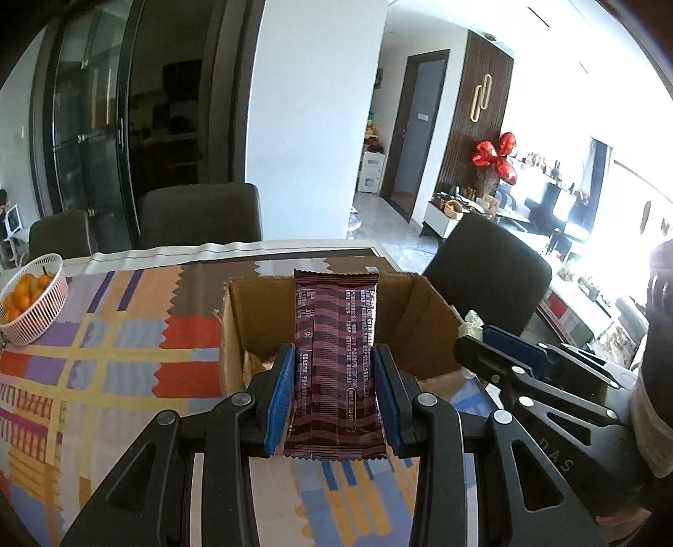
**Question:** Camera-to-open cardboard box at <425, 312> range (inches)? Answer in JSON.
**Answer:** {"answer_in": 12.2}

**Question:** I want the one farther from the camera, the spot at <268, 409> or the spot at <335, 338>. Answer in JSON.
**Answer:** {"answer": "spot at <335, 338>"}

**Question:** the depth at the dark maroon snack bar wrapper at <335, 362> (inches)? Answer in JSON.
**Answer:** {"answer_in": 4.6}

